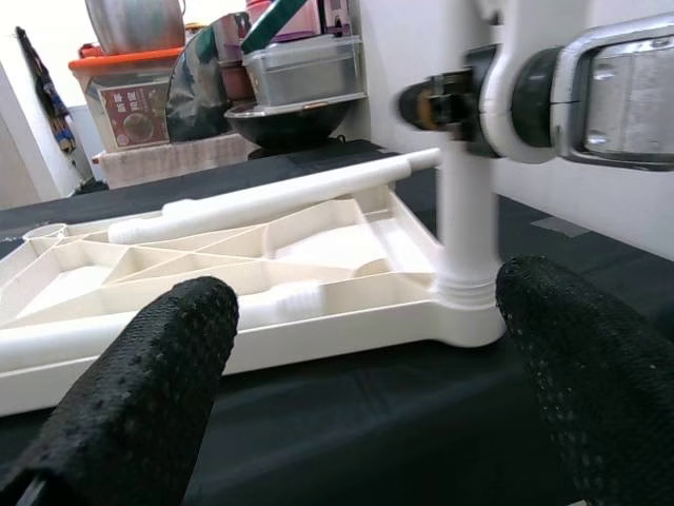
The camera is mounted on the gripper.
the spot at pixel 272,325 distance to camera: 0.279 m
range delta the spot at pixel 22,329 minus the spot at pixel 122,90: -0.861 m
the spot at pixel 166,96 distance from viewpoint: 1.169 m
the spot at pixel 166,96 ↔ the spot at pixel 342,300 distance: 1.100 m
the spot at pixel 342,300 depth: 0.298 m
